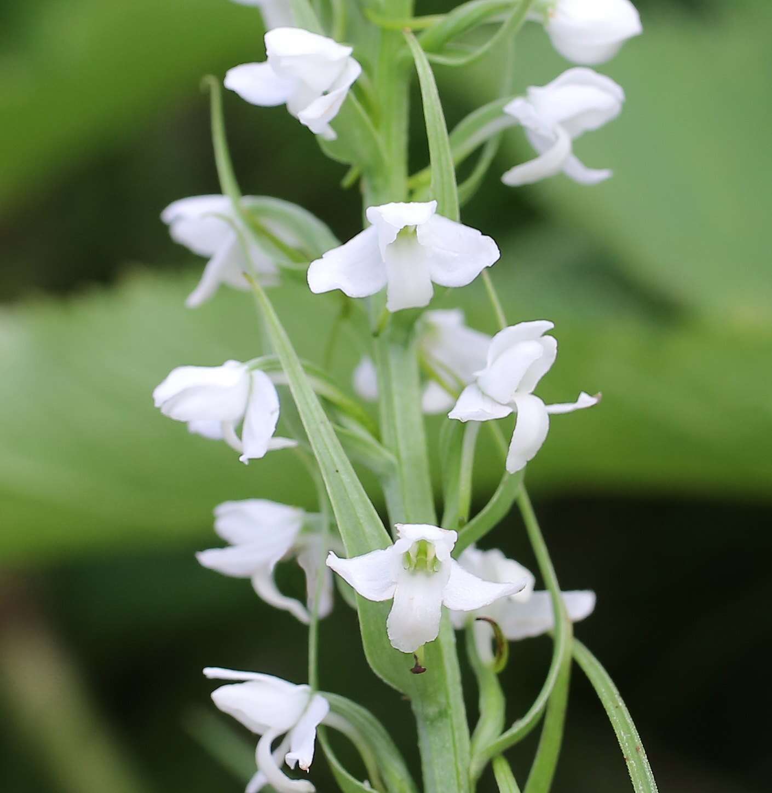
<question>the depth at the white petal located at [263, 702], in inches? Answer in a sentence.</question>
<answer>The white petal located at [263, 702] sits 5.7 in from the camera.</answer>
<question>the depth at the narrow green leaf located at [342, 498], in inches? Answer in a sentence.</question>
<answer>The narrow green leaf located at [342, 498] sits 5.4 in from the camera.</answer>
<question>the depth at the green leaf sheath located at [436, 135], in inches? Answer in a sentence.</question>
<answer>The green leaf sheath located at [436, 135] sits 5.6 in from the camera.</answer>
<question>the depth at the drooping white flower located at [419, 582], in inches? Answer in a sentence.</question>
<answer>The drooping white flower located at [419, 582] sits 5.3 in from the camera.</answer>
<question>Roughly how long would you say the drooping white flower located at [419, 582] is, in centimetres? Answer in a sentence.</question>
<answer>Based on the photo, the length of the drooping white flower located at [419, 582] is estimated at 1.5 cm.</answer>
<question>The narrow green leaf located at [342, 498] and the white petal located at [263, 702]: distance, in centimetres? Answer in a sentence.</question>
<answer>The narrow green leaf located at [342, 498] and the white petal located at [263, 702] are 2.0 cm apart.</answer>
